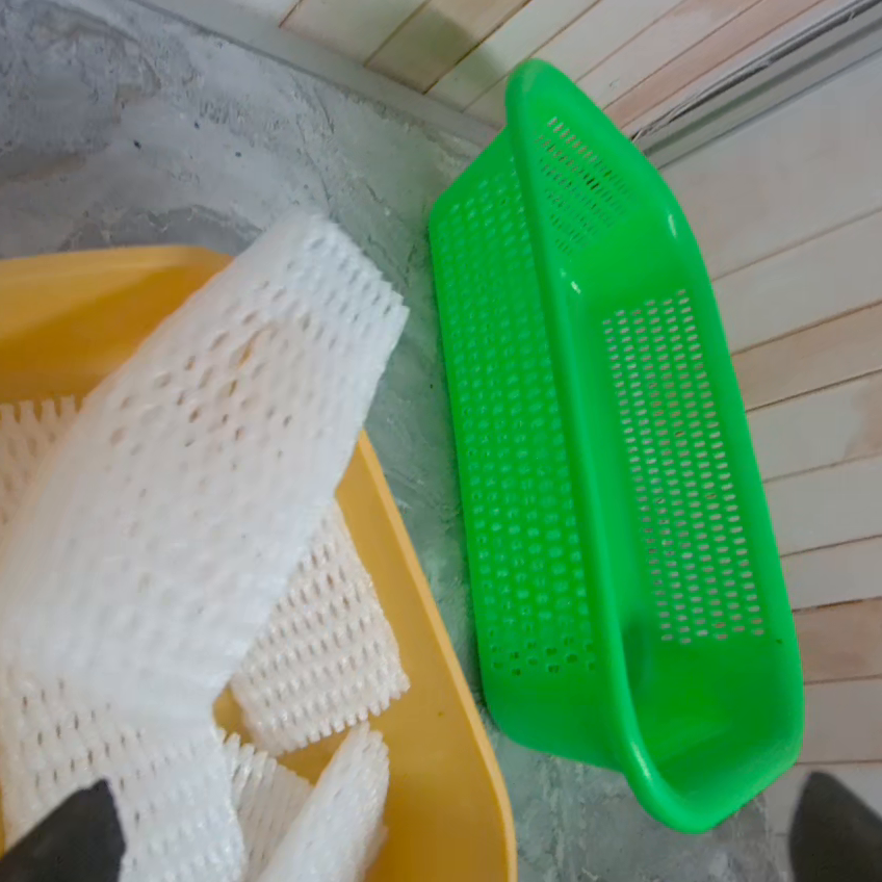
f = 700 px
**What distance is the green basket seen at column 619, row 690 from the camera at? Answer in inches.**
approx. 10.7 inches

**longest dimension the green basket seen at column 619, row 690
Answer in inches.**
approx. 13.3 inches

